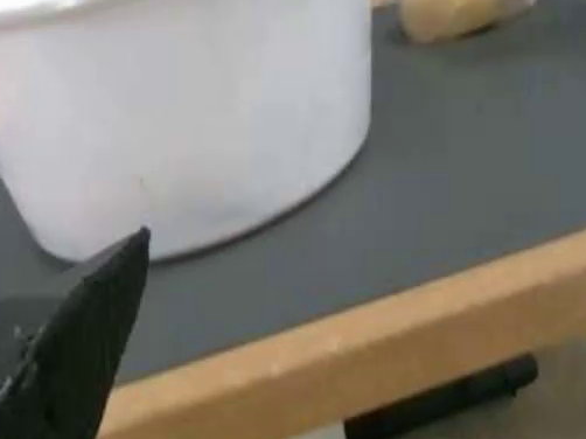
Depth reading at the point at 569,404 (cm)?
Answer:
Approx. 119.0 cm
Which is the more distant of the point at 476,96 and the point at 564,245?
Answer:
The point at 476,96
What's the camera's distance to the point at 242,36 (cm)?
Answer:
Approx. 22.9 cm
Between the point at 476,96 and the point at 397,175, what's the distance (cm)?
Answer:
Approx. 9.0 cm
